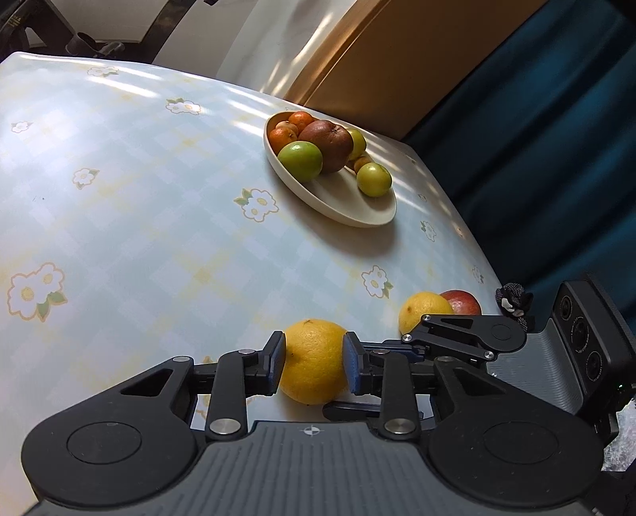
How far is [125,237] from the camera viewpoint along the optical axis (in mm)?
182

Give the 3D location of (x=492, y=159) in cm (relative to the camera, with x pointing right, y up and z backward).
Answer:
(44.8, 27.1, -60.5)

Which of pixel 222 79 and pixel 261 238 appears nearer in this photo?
pixel 261 238

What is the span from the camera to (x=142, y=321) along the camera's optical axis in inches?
6.42

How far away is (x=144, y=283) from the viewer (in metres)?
0.176

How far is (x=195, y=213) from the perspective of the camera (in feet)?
0.752

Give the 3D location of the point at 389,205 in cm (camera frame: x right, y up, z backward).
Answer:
(10.3, 8.3, -38.2)

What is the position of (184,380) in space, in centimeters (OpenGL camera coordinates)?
(-3.9, -3.4, -8.0)

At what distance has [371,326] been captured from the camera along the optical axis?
0.904ft

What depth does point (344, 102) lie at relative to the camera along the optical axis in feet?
1.756

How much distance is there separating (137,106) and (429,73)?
0.571m

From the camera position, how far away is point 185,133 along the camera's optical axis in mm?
269

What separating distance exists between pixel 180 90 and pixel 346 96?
0.340 m

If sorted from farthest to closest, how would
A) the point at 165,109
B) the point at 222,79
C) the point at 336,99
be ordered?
the point at 222,79 → the point at 336,99 → the point at 165,109

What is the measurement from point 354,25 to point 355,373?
0.539m

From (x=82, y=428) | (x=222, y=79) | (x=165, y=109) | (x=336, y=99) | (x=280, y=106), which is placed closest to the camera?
(x=82, y=428)

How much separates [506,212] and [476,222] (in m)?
0.087

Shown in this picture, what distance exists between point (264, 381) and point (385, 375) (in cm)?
4.1

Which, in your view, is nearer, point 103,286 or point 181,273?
point 103,286

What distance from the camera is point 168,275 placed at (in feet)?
0.621

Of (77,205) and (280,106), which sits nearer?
(77,205)

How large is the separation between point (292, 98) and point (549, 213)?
638mm

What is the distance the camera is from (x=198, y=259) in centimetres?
21.0
